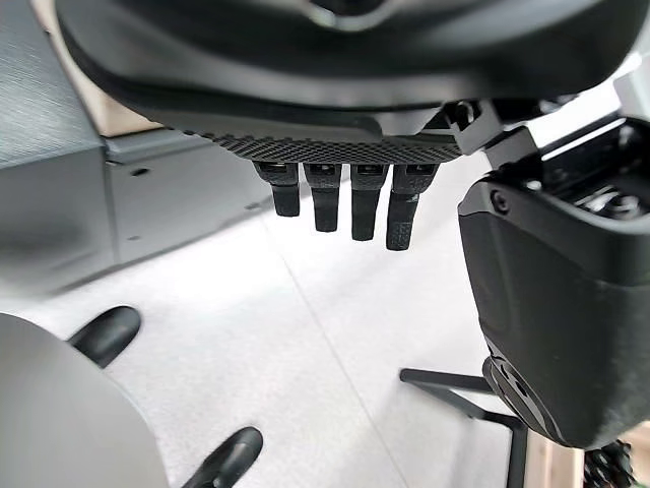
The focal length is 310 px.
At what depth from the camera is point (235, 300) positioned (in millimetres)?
583

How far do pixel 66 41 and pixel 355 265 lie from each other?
713mm

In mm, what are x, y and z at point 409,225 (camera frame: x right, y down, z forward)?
(36, -15, 159)

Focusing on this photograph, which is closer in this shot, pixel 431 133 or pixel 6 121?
pixel 431 133

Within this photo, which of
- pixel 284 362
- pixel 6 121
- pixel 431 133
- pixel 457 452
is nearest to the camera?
pixel 431 133

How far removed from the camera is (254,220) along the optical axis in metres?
0.640

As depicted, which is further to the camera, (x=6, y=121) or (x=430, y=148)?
(x=6, y=121)

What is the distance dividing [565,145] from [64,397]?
225 mm

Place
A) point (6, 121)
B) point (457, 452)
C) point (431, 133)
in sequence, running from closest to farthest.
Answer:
point (431, 133) < point (6, 121) < point (457, 452)

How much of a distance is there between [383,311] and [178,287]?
1.510ft

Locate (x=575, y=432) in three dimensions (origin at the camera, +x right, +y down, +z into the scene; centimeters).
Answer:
(5.5, 4.2, 7.2)

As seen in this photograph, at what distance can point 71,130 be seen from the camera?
0.171 meters

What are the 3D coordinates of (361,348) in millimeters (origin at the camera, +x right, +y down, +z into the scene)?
(46, 217, 705)

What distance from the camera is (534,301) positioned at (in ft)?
0.211

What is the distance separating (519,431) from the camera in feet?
2.000

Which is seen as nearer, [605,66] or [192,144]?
[605,66]

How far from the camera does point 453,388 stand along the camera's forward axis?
0.622 meters

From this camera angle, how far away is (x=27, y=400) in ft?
0.462

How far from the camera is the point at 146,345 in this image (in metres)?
0.498

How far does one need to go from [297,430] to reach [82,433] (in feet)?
1.660

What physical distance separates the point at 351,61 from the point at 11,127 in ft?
0.659

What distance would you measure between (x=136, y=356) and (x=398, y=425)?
21.98 inches

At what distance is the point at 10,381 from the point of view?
0.141 m
